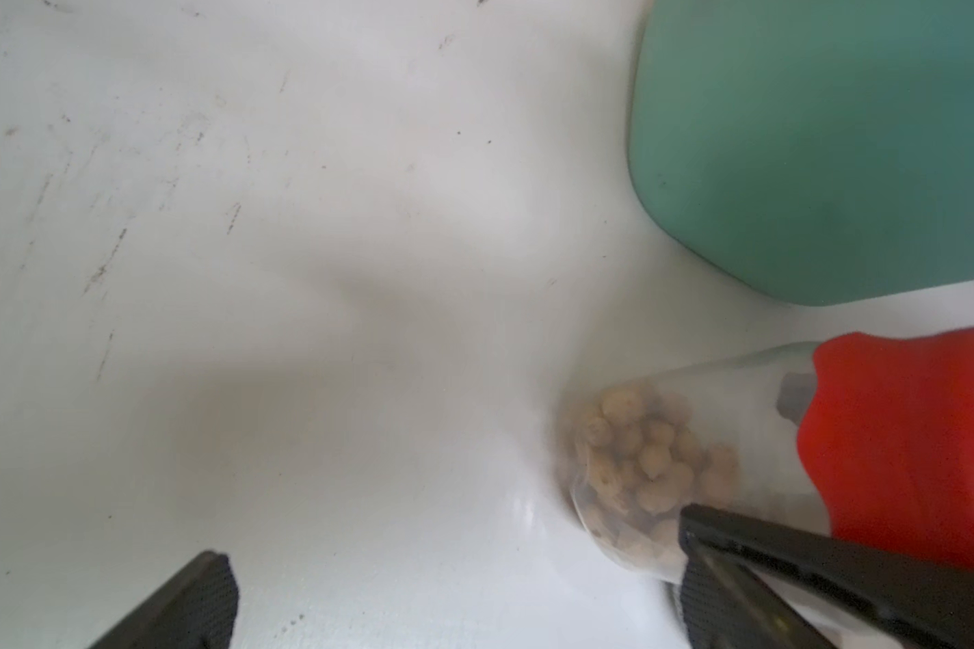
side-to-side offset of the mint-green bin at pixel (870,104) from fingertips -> Right: 14.4 cm.
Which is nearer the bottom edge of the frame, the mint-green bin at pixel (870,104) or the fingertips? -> The fingertips.
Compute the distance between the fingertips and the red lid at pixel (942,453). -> 9.7 cm.
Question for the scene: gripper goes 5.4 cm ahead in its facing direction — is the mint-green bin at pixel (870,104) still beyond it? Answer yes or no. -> Yes.
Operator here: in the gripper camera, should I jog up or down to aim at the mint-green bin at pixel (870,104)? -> Up.
